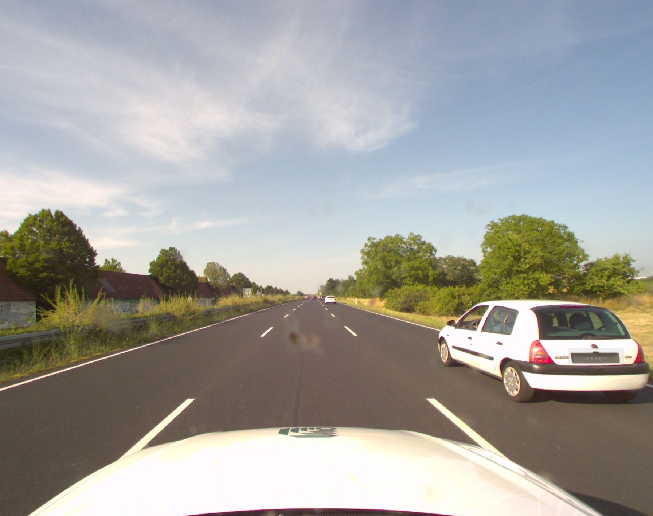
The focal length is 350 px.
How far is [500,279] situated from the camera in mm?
30355

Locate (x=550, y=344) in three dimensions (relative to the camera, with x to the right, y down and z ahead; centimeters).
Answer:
(267, 104, 433)

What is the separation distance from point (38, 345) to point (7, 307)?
28713 mm

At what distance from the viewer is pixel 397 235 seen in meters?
43.8

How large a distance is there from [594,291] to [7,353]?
160ft

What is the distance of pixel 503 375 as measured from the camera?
5288mm

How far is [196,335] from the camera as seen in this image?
45.0 ft

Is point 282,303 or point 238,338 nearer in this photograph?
point 238,338

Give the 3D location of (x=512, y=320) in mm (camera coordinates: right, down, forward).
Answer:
(2702, 918, 5283)

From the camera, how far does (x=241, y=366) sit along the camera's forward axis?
7.32 metres

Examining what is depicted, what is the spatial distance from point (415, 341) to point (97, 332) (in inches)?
409

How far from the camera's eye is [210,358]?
8.43 metres

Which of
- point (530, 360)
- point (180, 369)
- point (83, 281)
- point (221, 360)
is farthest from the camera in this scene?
point (83, 281)

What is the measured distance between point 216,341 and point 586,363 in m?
10.0

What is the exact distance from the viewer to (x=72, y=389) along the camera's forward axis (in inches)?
216

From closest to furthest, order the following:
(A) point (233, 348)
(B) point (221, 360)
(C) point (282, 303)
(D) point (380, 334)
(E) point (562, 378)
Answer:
1. (E) point (562, 378)
2. (B) point (221, 360)
3. (A) point (233, 348)
4. (D) point (380, 334)
5. (C) point (282, 303)

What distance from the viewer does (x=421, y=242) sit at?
4409cm

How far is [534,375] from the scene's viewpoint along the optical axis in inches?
182

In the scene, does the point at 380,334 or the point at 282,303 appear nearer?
the point at 380,334

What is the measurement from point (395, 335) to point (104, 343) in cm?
976

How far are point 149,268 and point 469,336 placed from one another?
6430 cm

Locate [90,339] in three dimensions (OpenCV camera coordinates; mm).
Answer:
(-7312, 2493, 10297)

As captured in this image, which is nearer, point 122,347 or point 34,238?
point 122,347
